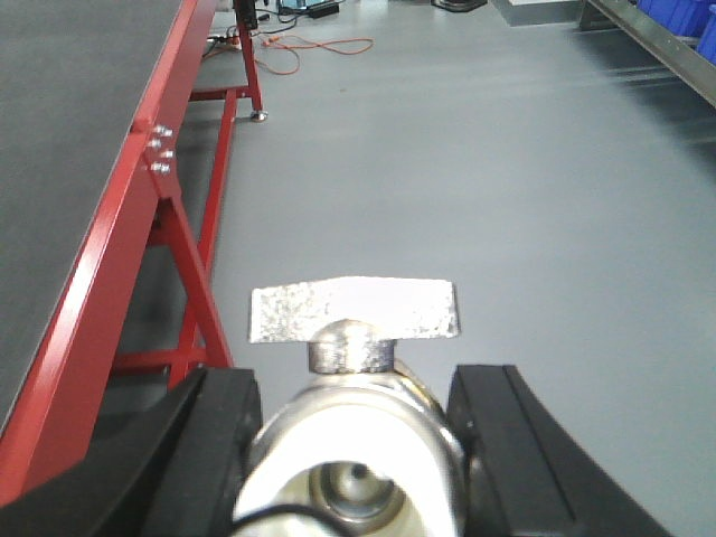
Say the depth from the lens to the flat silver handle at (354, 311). 14.7 centimeters.
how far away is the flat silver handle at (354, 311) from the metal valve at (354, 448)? Straight line: 4.8 centimeters.
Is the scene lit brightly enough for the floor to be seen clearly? Yes, it is well lit.
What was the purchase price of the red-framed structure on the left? The photo does not show its price.
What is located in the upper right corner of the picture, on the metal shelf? Blue plastic bins.
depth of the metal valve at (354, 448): It's roughly 10.3 centimeters from the lens.
